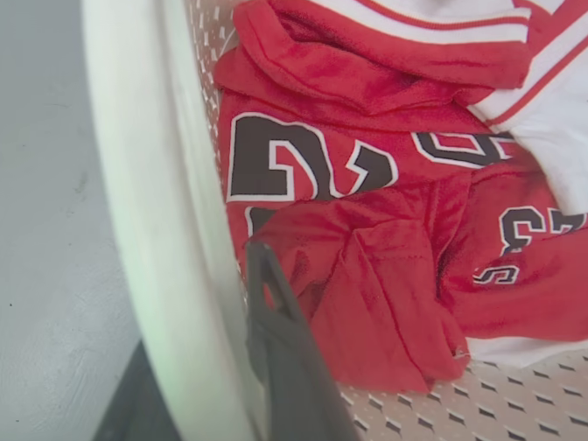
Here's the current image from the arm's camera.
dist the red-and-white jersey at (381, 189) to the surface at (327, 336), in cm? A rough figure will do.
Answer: They're about 8 cm apart.
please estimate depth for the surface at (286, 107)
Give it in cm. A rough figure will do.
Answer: Roughly 23 cm from the viewpoint.
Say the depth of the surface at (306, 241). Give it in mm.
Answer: That's 233 mm.
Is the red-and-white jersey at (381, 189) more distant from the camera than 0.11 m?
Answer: Yes.
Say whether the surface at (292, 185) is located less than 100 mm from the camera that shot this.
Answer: No.
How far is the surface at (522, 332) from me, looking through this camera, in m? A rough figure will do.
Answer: Roughly 0.24 m.
